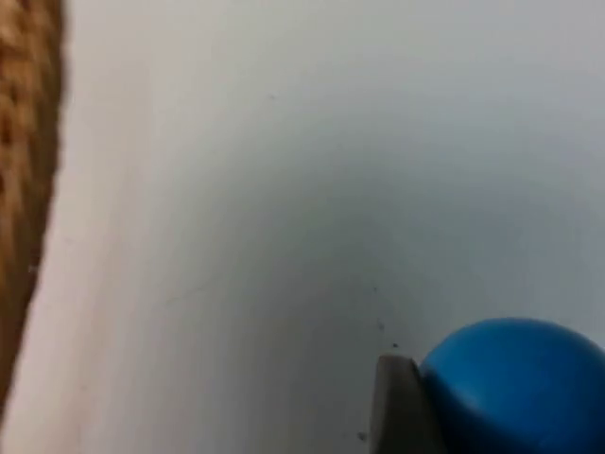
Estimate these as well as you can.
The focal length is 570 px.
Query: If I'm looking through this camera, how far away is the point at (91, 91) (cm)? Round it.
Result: Roughly 36 cm.
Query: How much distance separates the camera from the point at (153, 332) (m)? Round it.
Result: About 0.32 m.
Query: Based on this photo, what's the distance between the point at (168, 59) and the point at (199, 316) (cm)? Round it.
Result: Straight line: 17 cm.
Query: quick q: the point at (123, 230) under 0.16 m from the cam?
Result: No.
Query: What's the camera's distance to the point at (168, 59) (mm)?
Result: Maybe 367 mm.
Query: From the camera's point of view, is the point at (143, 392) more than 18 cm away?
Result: Yes.
